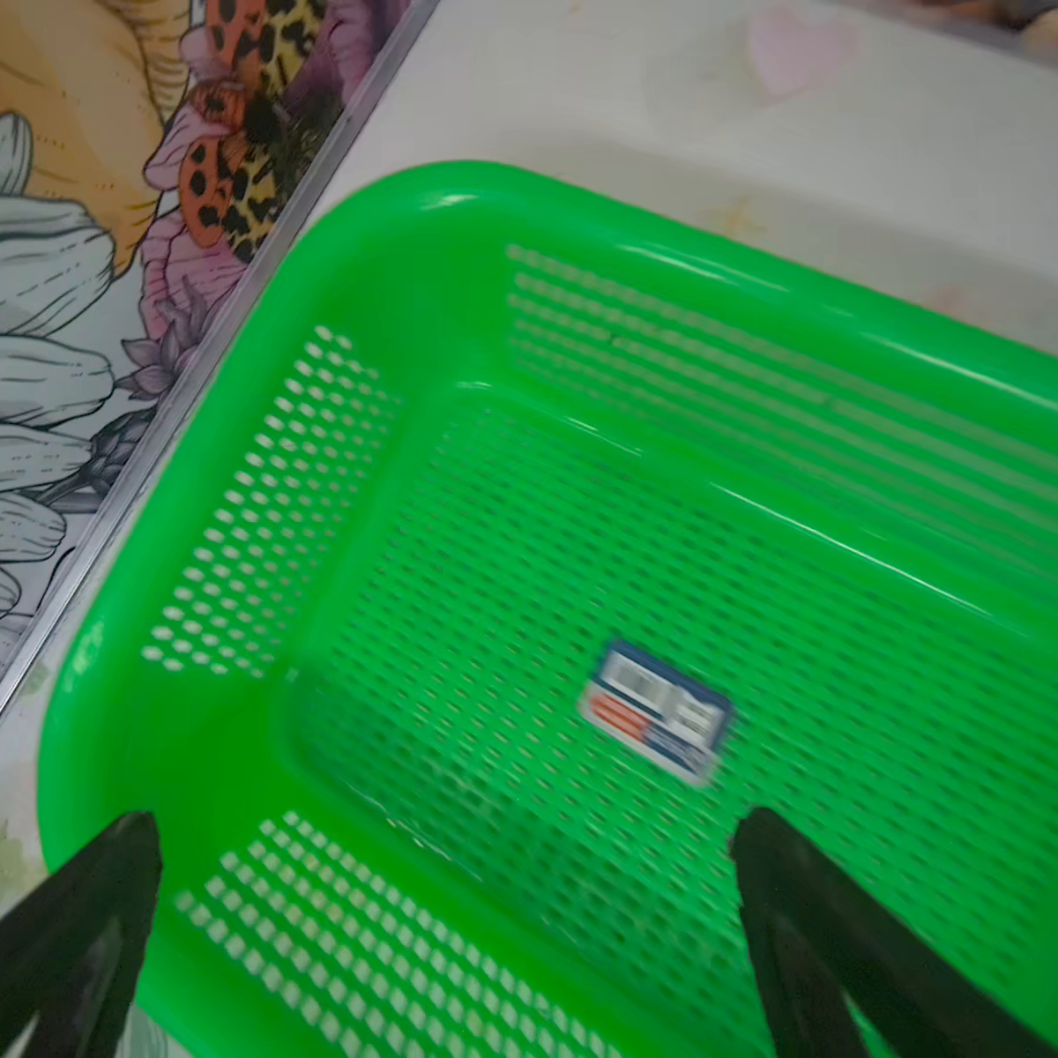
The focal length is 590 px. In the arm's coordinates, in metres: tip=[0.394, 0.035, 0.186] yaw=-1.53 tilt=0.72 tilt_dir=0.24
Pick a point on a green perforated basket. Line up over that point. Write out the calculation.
Green perforated basket: at (450, 209)
Going straight down, the gripper lands at: (512, 734)
Error right in the picture ~ -0.010 m
Error up in the picture ~ 0.175 m
Picture right, in the arm's axes = (cos(yaw), sin(yaw)) = (cos(-1.53), sin(-1.53)) = (0.041, -0.999)
Picture up, in the arm's axes = (-sin(yaw), cos(yaw)) = (0.999, 0.041)
Move = error right * picture right + error up * picture up = -0.010 * (0.041, -0.999) + 0.175 * (0.999, 0.041) = (0.174, 0.017) m
Target = tip + move = (0.394, 0.035) + (0.174, 0.017) = (0.568, 0.052) m
Length of the move = sqrt(0.174**2 + 0.017**2) = 0.175 m
Lined up before the move (within 0.02 m)? 0.175 >= 0.02, so no
